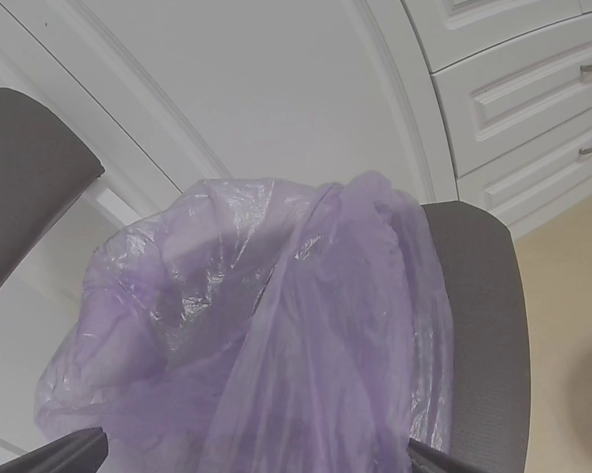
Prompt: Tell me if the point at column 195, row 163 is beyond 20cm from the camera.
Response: yep

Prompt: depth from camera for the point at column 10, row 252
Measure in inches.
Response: 8.2in from the camera.

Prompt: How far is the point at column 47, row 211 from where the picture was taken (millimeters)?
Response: Roughly 247mm from the viewpoint.

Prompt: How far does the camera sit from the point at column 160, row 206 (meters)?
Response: About 0.416m.

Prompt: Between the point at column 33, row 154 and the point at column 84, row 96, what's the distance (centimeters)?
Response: I get 11.2cm.

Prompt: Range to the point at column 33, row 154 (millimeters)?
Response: I'd say 240mm.

